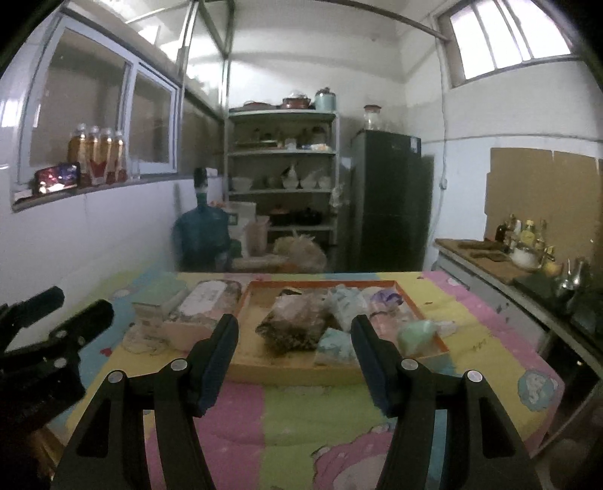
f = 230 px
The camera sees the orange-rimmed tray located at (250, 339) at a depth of 12.9 inches.
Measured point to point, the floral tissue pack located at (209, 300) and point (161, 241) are 29.1 inches apart.
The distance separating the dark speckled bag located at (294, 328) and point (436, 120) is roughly 89.5 inches.
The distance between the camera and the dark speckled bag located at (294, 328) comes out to 12.1 inches.
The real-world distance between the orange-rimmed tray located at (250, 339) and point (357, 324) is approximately 10.0 inches.
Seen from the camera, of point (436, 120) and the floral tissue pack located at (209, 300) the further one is point (436, 120).
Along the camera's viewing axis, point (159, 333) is 12.0 inches out.
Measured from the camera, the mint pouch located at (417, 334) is 10.5 inches away.
